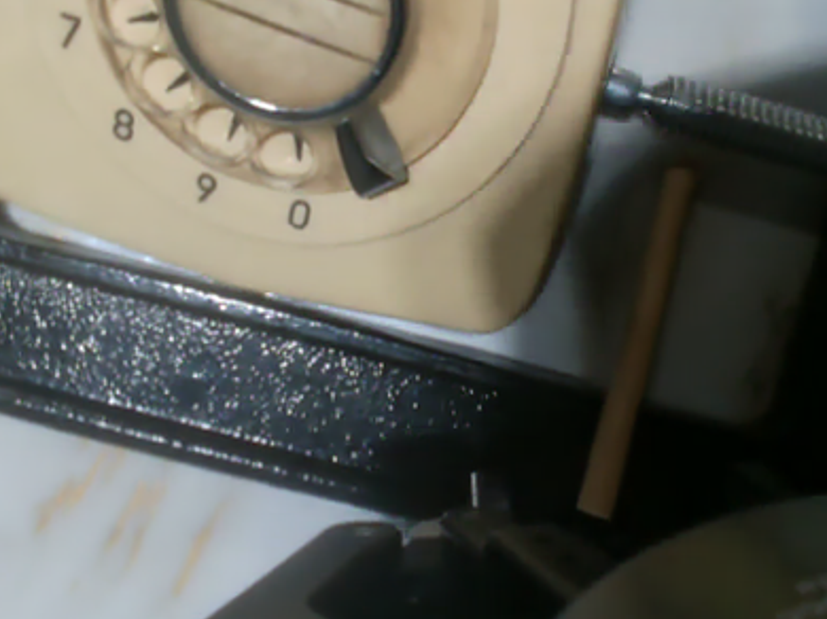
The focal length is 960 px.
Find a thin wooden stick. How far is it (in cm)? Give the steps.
Pixel: (611, 448)
Edge pixels: (594, 514), (686, 168)
Span in pixels = sqrt((686 - 594)^2 + (514 - 168)^2) = 358 px
True span ≈ 9.6 cm
Depth = focal length * true span / span in pixels = 960 * 9.6 / 358 = 25.7 cm
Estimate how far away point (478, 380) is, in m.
0.255
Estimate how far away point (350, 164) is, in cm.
19.4
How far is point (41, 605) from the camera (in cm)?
25.4
